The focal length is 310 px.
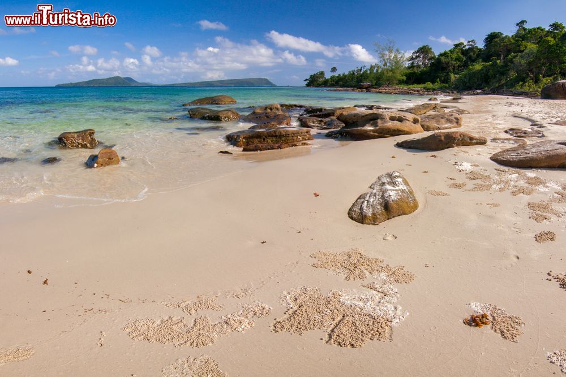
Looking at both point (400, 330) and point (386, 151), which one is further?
point (386, 151)

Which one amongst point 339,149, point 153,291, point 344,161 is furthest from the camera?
point 339,149

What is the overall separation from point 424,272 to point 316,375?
1540 millimetres

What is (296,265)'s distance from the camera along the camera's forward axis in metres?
3.15

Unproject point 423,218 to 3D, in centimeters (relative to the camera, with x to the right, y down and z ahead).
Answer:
(180, 39, 401)

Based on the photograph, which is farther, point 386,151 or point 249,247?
point 386,151

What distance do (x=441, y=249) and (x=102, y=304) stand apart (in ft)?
10.8

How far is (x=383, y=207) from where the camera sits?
4117mm

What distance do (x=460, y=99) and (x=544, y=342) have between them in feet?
93.8

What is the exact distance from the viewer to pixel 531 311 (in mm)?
2396

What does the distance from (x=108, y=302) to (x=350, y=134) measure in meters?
8.89

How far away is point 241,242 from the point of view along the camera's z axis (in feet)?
11.9

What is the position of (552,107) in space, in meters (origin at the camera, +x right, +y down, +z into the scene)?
(13.56, -4.08, 15.72)

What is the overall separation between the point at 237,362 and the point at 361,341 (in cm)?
86

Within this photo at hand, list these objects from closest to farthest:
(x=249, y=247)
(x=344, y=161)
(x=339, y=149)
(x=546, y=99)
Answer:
(x=249, y=247) < (x=344, y=161) < (x=339, y=149) < (x=546, y=99)

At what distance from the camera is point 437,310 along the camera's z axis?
8.06ft

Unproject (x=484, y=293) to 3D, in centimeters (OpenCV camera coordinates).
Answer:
(169, 88, 262)

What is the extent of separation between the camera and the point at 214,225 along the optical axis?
13.4ft

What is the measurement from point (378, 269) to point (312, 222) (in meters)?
1.22

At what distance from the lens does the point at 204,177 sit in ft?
21.1

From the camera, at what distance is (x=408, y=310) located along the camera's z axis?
96.7 inches

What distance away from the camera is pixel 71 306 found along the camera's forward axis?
264 centimetres

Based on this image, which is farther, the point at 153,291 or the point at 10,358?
the point at 153,291
